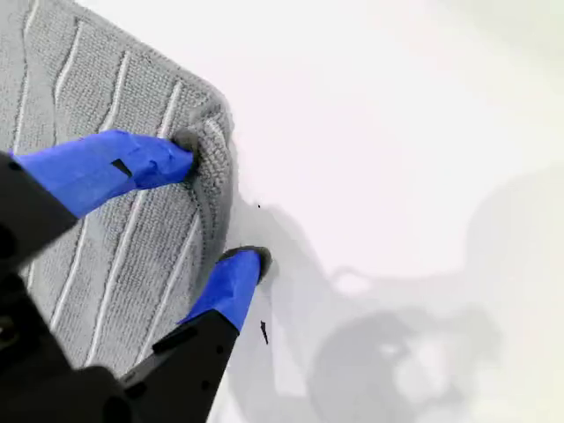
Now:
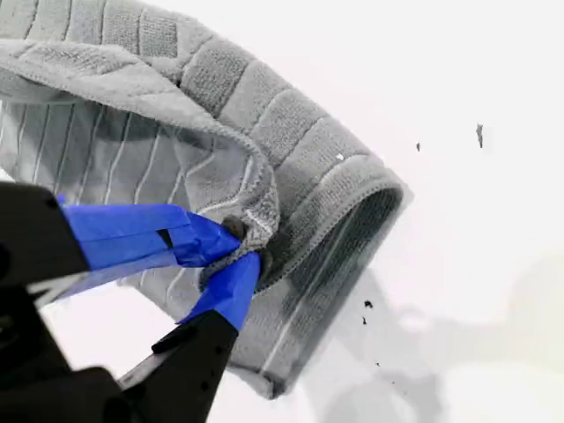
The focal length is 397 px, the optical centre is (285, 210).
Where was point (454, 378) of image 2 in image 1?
out of view
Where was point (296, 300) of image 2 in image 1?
out of view
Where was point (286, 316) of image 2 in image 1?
out of view
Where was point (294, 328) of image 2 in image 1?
out of view
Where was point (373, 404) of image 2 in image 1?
out of view
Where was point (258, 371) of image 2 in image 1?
out of view
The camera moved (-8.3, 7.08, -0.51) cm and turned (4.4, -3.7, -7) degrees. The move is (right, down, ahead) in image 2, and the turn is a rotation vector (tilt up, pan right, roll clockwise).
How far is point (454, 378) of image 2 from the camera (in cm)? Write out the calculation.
Match in image 1: out of view, so can't triangulate
Estimated depth ≈ 16.8 cm
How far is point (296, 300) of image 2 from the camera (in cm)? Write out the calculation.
Match in image 1: out of view, so can't triangulate
Estimated depth ≈ 18.5 cm
